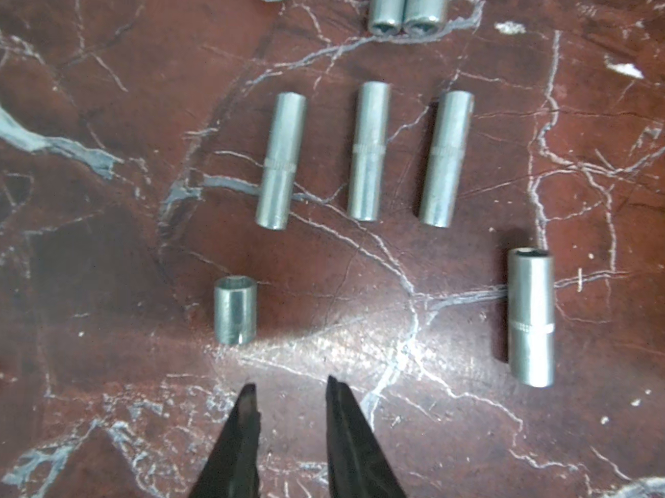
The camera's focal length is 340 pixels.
How much do I need to move up or down, in my own frame, to center the gripper on the silver socket at (456,107) (centimetres)? Number only. Count up as positive. +6.1
The short socket at (531,262) within 19 cm of the fingers' ends? Yes
Which side of the fingers is the silver socket at (456,107) on, and how far over (centimetres)? Number only. Count right as positive. +5.8
